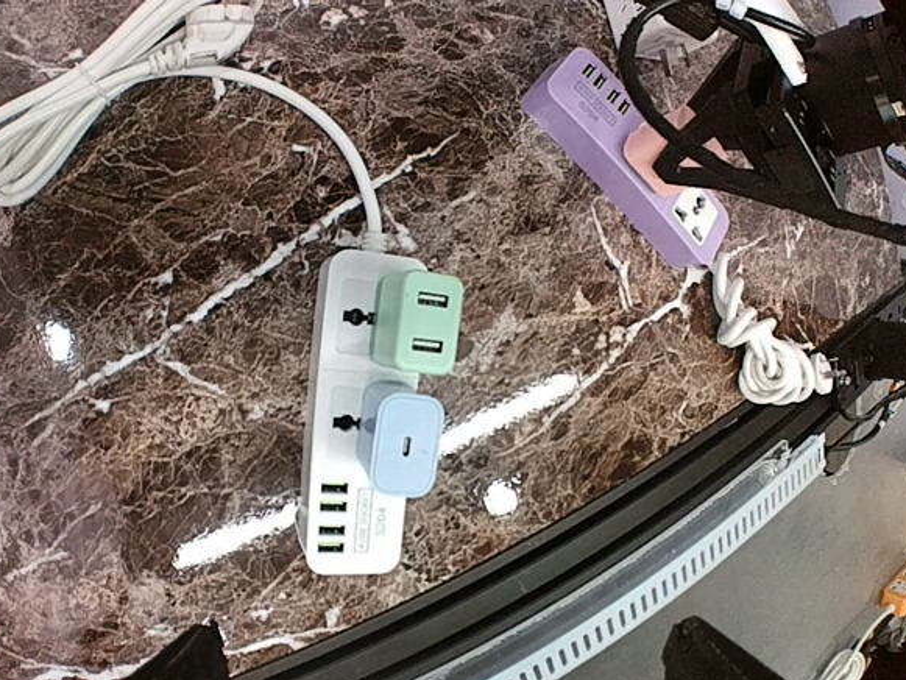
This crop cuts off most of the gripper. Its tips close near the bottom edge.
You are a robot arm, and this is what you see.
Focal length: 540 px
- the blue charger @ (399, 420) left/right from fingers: 2 centimeters to the left
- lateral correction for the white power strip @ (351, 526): left
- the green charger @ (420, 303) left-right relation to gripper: left
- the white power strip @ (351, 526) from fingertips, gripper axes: 5 centimeters to the left; 8 centimeters down; 14 centimeters forward
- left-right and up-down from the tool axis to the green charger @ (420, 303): 1 centimeter to the left; 3 centimeters up
